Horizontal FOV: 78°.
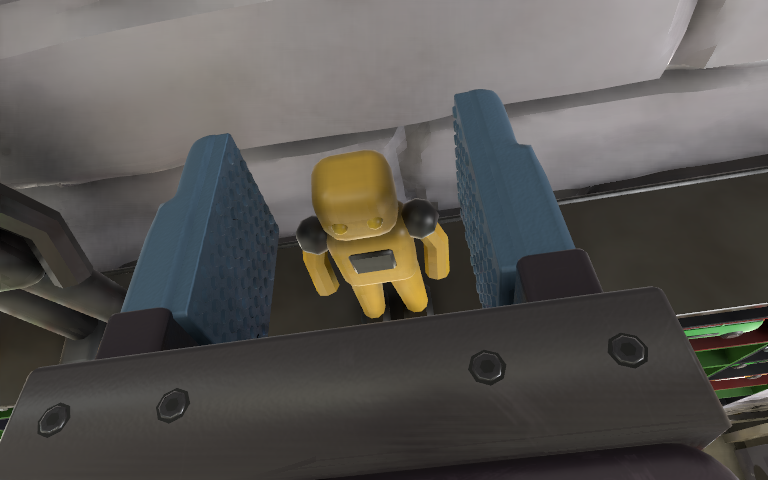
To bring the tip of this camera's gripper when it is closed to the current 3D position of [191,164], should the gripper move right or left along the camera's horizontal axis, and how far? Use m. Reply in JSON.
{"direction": "left", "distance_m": 0.037}

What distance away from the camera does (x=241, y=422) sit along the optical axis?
0.207ft

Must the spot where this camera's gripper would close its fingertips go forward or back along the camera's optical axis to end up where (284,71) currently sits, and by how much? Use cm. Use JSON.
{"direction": "forward", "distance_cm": 2.0}

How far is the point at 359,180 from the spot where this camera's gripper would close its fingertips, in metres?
0.007

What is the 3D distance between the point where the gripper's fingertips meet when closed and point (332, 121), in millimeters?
47

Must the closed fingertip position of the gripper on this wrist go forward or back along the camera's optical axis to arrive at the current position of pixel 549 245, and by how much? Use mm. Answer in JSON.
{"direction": "back", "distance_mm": 49}

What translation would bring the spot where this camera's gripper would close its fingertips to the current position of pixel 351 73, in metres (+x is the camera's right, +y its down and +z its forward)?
(-0.003, -0.034, 0.024)

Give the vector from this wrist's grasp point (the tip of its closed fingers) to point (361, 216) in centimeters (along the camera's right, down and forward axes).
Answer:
(0.2, 1.3, -0.3)

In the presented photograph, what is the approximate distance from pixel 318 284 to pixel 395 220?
47mm

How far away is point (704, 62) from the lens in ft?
0.534

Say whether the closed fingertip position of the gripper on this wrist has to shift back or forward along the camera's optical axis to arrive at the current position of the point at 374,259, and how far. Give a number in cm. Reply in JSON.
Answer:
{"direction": "forward", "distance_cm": 2.0}

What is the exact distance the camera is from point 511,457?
0.189 feet

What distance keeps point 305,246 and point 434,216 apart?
4.1cm

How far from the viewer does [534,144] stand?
0.652 ft

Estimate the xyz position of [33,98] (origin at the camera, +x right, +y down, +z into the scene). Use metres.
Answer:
(-0.109, -0.044, 0.148)

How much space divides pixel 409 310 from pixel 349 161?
97 mm

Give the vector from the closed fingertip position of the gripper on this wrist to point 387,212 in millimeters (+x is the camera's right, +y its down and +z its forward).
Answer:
(9, 12, -1)

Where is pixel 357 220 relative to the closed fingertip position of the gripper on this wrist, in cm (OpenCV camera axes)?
(0.1, 1.4, -0.2)

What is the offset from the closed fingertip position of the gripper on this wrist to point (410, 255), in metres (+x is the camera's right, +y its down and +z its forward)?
(0.016, 0.024, 0.027)

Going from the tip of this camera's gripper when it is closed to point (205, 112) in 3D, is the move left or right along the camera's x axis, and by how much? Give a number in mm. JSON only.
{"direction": "left", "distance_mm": 53}
